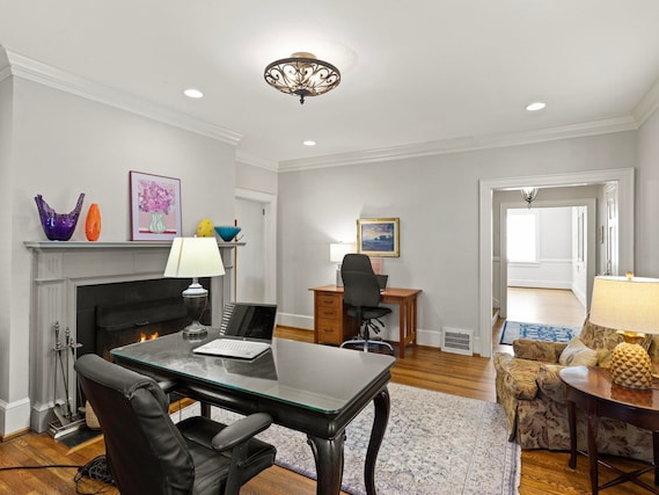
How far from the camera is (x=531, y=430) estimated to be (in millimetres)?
2362

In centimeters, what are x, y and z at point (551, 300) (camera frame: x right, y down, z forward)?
(515, 123, 854)

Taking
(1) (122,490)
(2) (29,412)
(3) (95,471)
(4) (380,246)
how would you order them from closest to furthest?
(1) (122,490), (3) (95,471), (2) (29,412), (4) (380,246)

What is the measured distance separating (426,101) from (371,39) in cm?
114

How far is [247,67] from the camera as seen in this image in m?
2.61

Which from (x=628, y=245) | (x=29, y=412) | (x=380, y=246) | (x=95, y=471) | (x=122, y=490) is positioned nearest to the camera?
(x=122, y=490)

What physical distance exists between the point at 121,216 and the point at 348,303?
248 cm

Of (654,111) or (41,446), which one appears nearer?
(41,446)

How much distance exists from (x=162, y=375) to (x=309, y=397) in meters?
0.80

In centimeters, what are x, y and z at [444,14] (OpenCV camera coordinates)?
(62, -127, 200)

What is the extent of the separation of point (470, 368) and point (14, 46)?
182 inches

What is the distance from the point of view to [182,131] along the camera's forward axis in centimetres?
356

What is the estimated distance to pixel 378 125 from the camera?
12.8 feet

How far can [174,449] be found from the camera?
1138 mm

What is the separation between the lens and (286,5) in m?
1.92

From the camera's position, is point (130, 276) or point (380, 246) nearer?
point (130, 276)

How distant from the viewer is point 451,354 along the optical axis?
439 cm

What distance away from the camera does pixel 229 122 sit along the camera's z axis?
3756 millimetres

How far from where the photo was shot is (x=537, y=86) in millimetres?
2915

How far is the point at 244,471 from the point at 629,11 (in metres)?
2.93

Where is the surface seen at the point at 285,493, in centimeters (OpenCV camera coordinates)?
(-23, 130, 194)

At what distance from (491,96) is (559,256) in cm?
897

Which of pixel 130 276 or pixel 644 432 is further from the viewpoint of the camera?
pixel 130 276
